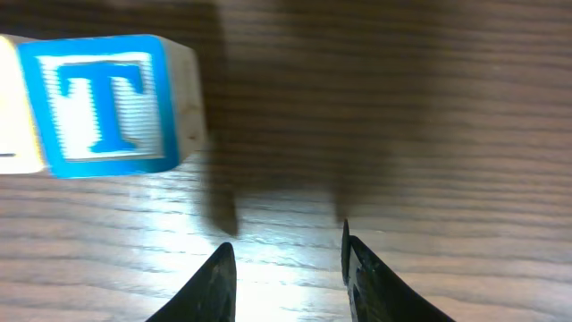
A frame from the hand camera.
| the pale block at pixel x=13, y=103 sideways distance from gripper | 57 millimeters to the left |
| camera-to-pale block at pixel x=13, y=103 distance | 62 millimeters |
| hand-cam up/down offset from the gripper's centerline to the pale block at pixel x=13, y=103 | 56 millimeters up |
